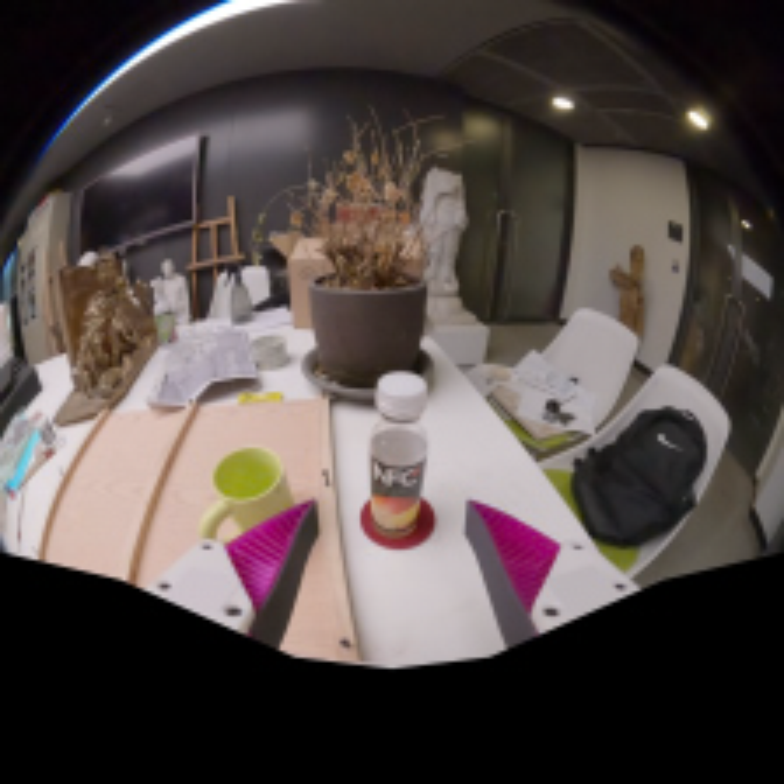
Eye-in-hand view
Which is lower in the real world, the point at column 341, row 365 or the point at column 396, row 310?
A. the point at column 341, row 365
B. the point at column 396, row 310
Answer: A. the point at column 341, row 365
